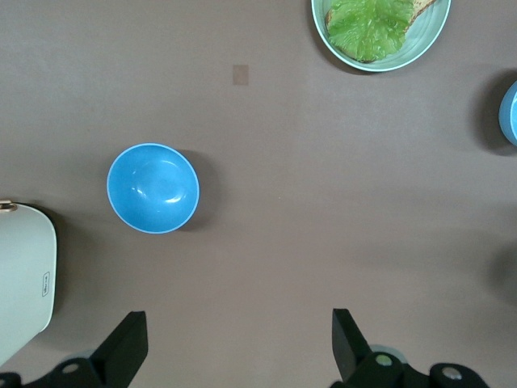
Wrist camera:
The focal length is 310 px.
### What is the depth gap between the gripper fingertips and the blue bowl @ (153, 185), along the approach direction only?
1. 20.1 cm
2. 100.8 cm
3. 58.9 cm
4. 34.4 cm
4. 34.4 cm

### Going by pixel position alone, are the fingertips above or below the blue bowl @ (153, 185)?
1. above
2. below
2. below

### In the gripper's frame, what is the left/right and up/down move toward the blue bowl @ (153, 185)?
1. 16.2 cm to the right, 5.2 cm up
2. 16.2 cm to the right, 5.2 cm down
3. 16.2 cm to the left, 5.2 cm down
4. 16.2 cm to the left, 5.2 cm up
4. 16.2 cm to the left, 5.2 cm up

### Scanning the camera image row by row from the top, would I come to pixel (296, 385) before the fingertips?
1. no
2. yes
1. no

